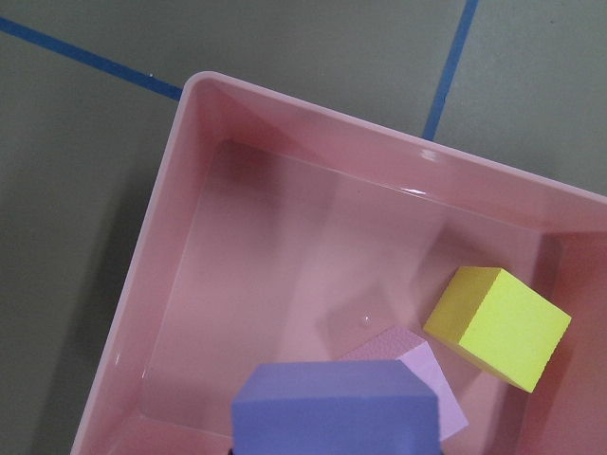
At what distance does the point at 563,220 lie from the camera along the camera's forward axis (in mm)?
326

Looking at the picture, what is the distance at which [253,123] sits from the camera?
11.81 inches

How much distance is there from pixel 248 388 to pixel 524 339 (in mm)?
255

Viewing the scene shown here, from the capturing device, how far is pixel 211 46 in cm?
35.0

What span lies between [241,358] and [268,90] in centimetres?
20.1

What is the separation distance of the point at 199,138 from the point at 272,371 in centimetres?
20.1

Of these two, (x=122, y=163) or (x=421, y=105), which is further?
(x=421, y=105)

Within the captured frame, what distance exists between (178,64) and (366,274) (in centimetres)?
22.3

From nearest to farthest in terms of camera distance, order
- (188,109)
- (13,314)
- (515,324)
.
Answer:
1. (188,109)
2. (515,324)
3. (13,314)

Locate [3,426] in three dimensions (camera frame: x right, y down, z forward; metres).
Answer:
(-0.221, 0.145, 0.321)

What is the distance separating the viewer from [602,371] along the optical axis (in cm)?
30.5

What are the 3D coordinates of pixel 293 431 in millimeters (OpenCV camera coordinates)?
(-2, 50, 108)

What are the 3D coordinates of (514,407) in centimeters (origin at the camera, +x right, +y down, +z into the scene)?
(17.2, 14.5, 35.9)

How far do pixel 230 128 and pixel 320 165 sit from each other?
2.99 inches

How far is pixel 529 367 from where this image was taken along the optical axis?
30.5 cm

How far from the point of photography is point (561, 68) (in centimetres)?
37.9

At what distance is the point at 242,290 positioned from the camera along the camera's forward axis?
341 mm

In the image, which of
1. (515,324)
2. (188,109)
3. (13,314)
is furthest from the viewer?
(13,314)

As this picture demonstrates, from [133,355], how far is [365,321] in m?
0.17

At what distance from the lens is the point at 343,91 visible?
0.36m

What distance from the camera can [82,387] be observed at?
0.33 metres

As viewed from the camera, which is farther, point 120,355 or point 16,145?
point 16,145

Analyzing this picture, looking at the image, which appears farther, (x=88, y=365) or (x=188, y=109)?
(x=88, y=365)
